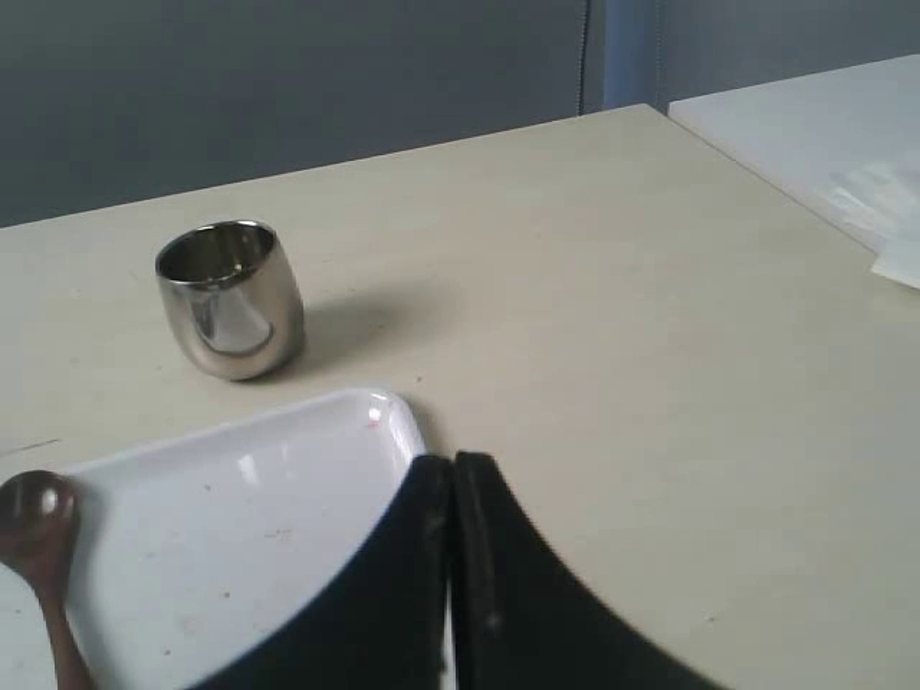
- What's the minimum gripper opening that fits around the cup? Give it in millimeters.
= 72
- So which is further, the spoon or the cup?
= cup
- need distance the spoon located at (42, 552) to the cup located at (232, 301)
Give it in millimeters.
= 142
